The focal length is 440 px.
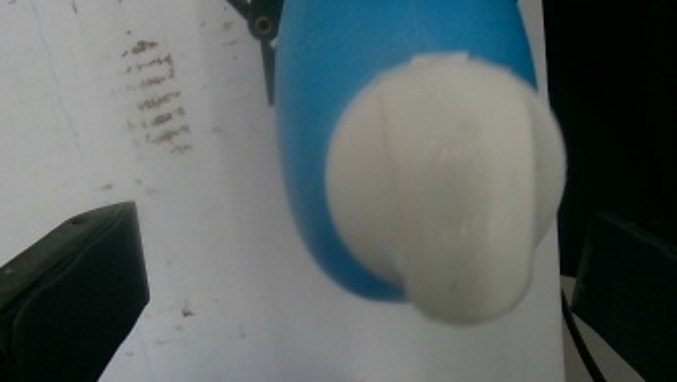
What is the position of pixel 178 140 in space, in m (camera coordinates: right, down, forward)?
(-0.103, -0.032, 0.276)

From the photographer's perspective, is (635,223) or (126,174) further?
(126,174)

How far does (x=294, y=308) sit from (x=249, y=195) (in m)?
0.085

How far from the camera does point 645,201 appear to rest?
370mm

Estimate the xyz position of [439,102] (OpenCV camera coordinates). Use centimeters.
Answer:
(1.4, -1.2, 6.2)

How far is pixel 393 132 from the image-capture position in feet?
0.208

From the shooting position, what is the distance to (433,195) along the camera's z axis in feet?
0.201

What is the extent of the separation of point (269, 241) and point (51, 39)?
0.613ft

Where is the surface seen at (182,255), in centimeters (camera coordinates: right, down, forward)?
(-10.7, 4.4, 29.3)

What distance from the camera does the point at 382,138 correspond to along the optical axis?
2.53 inches

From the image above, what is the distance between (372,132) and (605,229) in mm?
51

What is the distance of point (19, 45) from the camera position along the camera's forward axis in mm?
264

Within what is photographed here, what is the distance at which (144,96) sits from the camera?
0.270 m

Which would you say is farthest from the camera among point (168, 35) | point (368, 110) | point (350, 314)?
point (350, 314)

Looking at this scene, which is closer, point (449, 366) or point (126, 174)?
point (126, 174)

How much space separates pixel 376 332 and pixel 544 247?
124 mm

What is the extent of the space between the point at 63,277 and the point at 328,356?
10.51 inches

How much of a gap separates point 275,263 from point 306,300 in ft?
0.109

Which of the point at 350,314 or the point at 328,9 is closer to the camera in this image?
the point at 328,9

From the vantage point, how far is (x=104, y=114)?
273 mm

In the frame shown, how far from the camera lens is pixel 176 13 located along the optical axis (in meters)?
0.260

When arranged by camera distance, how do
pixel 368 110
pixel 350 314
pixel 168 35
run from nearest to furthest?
pixel 368 110
pixel 168 35
pixel 350 314

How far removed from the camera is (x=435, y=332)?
0.304 meters
